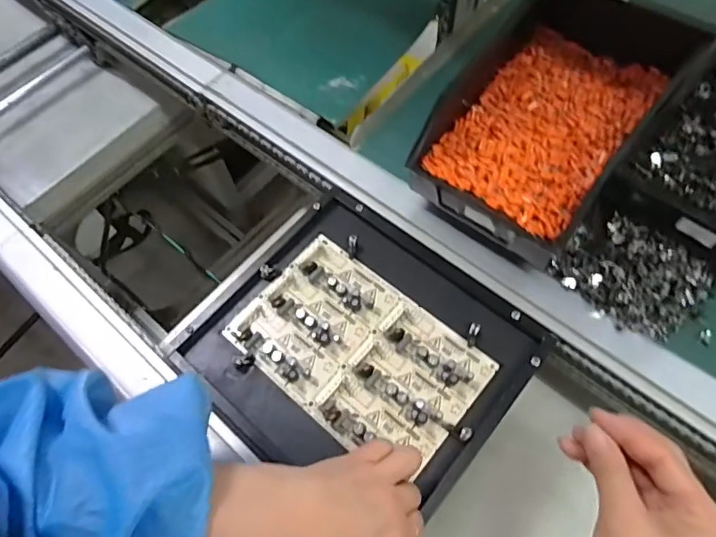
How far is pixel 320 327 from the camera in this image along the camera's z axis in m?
0.442

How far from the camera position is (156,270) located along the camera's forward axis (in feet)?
4.456

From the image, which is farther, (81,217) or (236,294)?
(81,217)

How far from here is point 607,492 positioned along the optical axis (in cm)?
29.4

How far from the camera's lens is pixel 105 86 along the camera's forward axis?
0.725 m

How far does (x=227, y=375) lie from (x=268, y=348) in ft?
0.144

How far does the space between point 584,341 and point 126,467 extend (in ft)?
1.191

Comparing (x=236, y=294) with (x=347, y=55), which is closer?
(x=236, y=294)

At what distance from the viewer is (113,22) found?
0.621m

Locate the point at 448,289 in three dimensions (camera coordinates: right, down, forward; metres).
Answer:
(0.085, 0.020, 0.462)

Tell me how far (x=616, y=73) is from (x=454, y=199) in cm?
19.7

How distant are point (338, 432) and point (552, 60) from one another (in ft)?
1.302

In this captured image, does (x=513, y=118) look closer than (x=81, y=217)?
Yes

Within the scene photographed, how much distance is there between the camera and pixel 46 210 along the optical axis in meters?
0.670

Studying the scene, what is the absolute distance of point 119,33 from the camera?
624mm

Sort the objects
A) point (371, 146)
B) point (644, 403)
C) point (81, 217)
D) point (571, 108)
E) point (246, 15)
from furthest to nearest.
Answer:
point (81, 217)
point (246, 15)
point (371, 146)
point (571, 108)
point (644, 403)

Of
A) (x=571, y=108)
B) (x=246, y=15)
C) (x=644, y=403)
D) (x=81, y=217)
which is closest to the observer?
(x=644, y=403)

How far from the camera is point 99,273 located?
2.718 ft

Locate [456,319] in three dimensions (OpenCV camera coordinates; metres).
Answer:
(0.089, 0.046, 0.446)

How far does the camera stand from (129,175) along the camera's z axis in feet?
2.473

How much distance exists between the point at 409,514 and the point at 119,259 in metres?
1.196

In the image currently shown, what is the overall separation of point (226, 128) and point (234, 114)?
30 millimetres

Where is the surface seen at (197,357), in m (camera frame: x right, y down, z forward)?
(-0.144, 0.080, 0.439)
